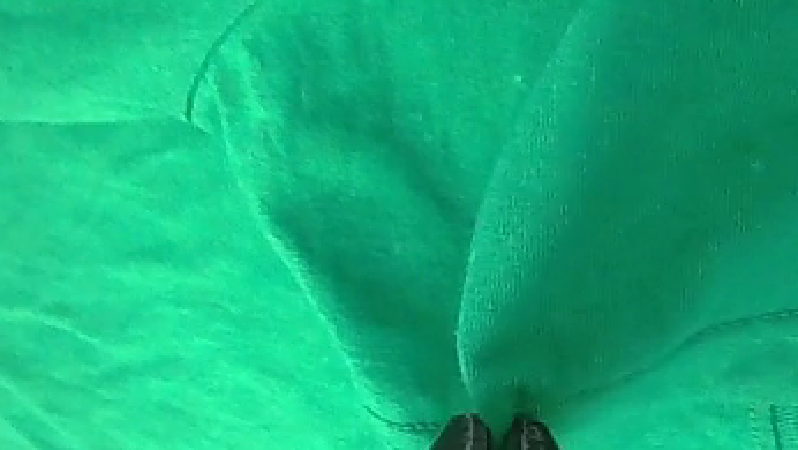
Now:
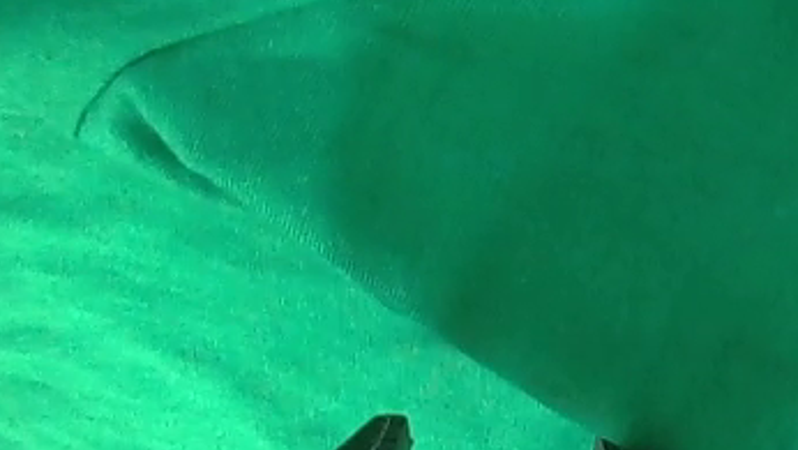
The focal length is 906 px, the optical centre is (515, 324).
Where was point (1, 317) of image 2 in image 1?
[149, 348]
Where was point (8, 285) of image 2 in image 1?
[152, 320]
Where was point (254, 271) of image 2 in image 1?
[307, 294]
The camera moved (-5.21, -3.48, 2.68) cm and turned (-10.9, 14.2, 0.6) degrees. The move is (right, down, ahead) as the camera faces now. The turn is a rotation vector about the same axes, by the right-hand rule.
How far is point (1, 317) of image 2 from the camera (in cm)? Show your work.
Same point in image 1: (149, 348)
Lens distortion: small
Corrected for the turn = (149, 348) rotated by (10.9, -14.2, -0.6) degrees = (-157, 170)
Parallax in x = -157 - 1 = -158 px
Pixels from centre = -157 - 515 = -672 px
Depth = (focal length · move right - pixels from centre · move ahead) / parallax = (906 · (-5.21) - (-672) · 2.68) / (-158) = (-4720.26 - (-1800.96)) / (-158) = -2919.3 / (-158) = 18.5 cm
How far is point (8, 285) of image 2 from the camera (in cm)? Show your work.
Same point in image 1: (152, 320)
Lens distortion: small
Corrected for the turn = (152, 320) rotated by (10.9, -14.2, -0.6) degrees = (-157, 136)
Parallax in x = -157 - 8 = -165 px
Pixels from centre = -157 - 515 = -672 px
Depth = (focal length · move right - pixels from centre · move ahead) / parallax = (906 · (-5.21) - (-672) · 2.68) / (-165) = (-4720.26 - (-1800.96)) / (-165) = -2919.3 / (-165) = 17.7 cm
